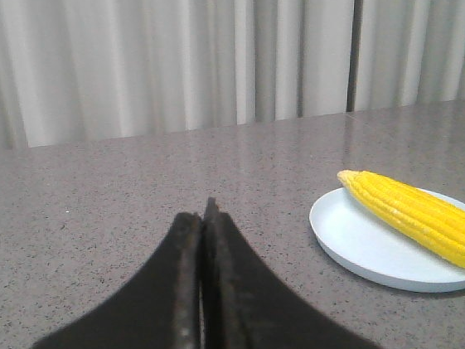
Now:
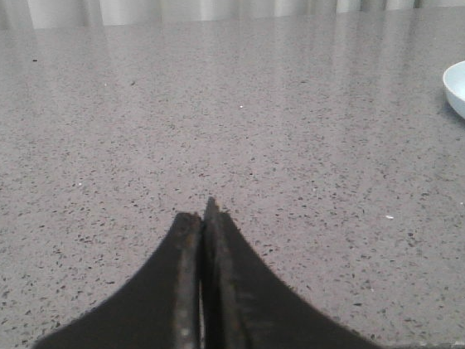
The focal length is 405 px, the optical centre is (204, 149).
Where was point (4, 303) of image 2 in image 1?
out of view
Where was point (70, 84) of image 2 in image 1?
[3, 232]
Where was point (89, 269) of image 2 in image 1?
out of view
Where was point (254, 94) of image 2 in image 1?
hidden
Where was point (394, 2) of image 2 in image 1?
[281, 113]
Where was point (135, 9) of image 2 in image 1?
[59, 131]
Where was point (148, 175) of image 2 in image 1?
hidden
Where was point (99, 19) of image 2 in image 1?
[23, 141]
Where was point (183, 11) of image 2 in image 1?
[104, 129]
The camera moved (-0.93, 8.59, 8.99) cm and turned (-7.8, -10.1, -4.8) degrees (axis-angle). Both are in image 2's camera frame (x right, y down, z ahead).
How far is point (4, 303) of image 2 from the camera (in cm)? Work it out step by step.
In image 1: out of view, so can't triangulate
Depth: about 18.7 cm
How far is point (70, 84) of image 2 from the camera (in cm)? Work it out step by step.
In image 1: (3, 232)
Lens distortion: small
With the camera's turn undone = (3, 232) rotated by (7.8, 10.1, 4.8) degrees = (84, 159)
Parallax in y = 159 - 84 = 75 px
Pixels from centre = 159 - 149 = 10 px
Depth = (focal length * move down - pixels from centre * move ahead) / parallax = (405 * 8.59 - 10 * 8.99) / 75 = (3478.95 - 89.9) / 75 = 3389.05 / 75 = 45.2 cm
